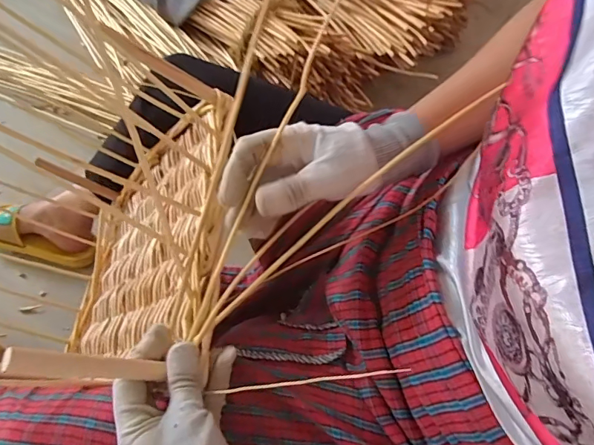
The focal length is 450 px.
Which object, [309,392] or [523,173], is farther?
[309,392]

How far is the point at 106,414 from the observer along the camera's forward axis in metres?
0.363

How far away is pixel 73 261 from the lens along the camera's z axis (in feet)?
2.639

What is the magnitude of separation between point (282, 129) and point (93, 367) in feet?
0.734

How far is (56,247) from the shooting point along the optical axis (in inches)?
31.30

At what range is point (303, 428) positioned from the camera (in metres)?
0.376

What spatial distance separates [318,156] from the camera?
1.153ft

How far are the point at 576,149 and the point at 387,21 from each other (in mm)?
849

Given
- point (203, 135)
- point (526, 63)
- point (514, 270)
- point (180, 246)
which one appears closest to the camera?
point (514, 270)

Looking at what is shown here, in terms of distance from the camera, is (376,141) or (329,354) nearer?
(376,141)

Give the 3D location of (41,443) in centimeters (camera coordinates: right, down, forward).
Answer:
(-20.7, 18.0, 35.0)

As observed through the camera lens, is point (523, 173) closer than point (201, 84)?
Yes

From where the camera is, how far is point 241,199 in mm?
347

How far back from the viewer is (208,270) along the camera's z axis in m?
0.407

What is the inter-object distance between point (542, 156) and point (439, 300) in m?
0.156

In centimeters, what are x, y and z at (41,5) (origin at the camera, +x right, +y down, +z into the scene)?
(-70.0, -59.4, 118.1)

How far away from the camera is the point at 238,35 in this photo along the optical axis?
0.906 meters

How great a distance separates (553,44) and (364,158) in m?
0.145

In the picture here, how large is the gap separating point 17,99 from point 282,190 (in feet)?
3.144

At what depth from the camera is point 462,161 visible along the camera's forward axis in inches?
15.33

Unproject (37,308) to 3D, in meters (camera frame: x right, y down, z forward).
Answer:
(-0.464, 0.153, 0.771)

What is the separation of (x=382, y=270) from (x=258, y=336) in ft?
0.466

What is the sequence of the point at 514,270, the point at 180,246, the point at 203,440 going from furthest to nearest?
the point at 180,246 > the point at 203,440 > the point at 514,270
